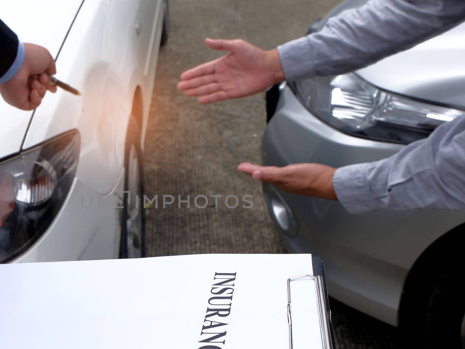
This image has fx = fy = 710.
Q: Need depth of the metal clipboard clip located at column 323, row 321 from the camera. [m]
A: 0.9
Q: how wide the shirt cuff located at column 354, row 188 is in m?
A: 0.1
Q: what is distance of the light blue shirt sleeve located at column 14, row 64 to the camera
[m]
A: 1.4
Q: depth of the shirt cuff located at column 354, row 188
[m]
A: 1.5
